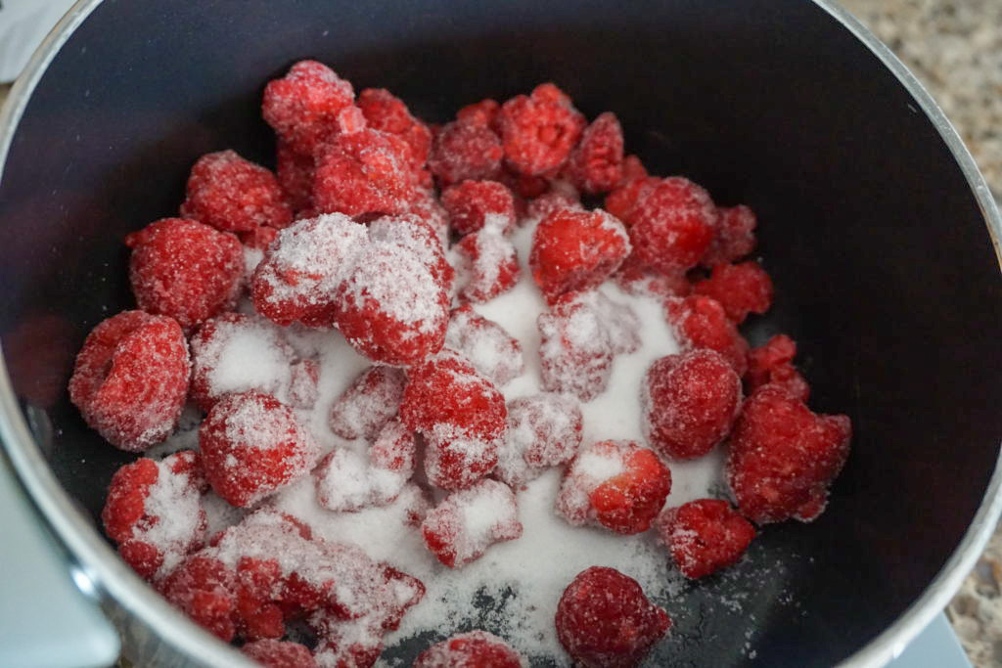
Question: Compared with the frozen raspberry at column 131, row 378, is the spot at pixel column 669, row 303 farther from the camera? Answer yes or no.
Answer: Yes.

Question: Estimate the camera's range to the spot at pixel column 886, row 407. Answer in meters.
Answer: Its depth is about 0.226 meters.

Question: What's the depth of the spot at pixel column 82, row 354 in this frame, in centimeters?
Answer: About 21.5 centimeters.

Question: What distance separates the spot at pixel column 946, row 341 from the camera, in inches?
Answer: That's 8.4 inches.

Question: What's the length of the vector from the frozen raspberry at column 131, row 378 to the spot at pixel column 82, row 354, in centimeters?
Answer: roughly 1.1 centimeters

